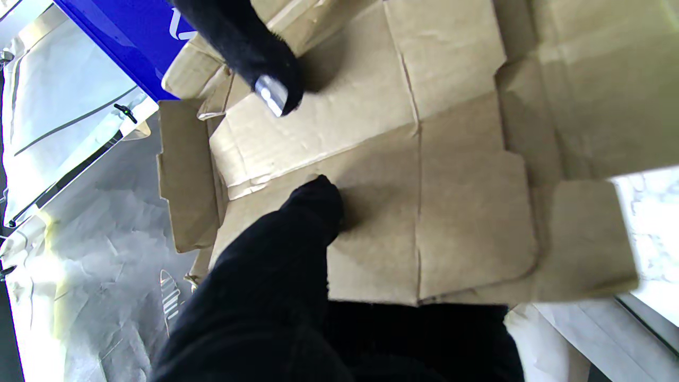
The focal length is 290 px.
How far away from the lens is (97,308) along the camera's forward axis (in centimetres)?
81.5

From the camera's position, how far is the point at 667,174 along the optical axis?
0.668 ft

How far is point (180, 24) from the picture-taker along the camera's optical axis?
0.29 m

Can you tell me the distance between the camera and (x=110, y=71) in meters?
1.39

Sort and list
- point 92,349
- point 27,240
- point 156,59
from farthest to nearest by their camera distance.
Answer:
point 27,240
point 92,349
point 156,59

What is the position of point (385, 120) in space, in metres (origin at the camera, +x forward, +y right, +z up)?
(0.120, 0.022, 0.034)

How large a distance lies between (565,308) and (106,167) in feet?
4.57

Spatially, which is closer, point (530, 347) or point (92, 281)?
point (530, 347)

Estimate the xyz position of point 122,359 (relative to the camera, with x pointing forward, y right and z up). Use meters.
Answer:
(0.707, -0.522, -0.385)

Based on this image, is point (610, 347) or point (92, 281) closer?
point (610, 347)

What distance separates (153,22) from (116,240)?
2.750ft

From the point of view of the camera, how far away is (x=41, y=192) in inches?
44.90

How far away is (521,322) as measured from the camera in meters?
0.56

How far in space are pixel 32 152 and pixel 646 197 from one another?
1909mm

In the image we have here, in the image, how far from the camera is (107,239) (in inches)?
35.83

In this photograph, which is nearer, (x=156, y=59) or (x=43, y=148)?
(x=156, y=59)

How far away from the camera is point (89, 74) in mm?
1432

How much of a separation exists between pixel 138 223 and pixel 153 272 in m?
0.18

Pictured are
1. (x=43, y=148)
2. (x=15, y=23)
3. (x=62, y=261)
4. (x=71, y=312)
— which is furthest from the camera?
(x=15, y=23)

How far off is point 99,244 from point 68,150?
0.60 metres

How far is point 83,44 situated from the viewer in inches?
62.06

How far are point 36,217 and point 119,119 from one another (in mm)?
481

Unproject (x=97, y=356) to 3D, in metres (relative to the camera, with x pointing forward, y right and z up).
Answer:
(0.728, -0.603, -0.391)
